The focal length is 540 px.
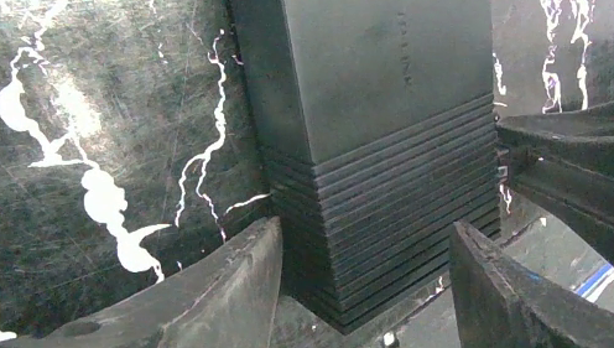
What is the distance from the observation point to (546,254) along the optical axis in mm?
249

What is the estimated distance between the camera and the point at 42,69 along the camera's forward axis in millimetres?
114

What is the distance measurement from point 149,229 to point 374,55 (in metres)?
0.069

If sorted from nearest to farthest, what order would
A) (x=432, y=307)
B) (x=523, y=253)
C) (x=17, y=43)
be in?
(x=17, y=43), (x=432, y=307), (x=523, y=253)

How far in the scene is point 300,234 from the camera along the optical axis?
0.471ft

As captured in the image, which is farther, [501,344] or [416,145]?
[416,145]

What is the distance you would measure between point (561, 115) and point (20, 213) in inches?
6.52

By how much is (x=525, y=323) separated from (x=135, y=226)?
9.2 centimetres

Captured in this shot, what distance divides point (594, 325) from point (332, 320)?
84 millimetres

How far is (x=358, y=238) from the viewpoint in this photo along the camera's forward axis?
13.9 centimetres

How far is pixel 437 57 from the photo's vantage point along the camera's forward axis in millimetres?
136

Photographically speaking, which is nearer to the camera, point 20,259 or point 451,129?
point 20,259

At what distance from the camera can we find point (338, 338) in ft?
0.596

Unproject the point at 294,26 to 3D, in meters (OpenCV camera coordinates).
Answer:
(-0.002, -0.031, 0.115)

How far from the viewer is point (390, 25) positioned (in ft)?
0.413

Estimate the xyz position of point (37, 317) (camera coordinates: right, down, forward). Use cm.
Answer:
(-5.9, 3.2, 12.6)

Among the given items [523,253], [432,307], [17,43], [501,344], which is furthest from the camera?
[523,253]

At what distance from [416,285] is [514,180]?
6.0 cm

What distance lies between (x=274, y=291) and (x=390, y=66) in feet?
0.217

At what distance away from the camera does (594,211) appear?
0.153 meters

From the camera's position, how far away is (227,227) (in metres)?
0.146

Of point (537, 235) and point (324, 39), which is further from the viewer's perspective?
point (537, 235)

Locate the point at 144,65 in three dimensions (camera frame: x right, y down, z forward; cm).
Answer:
(-3.6, -2.4, 12.4)
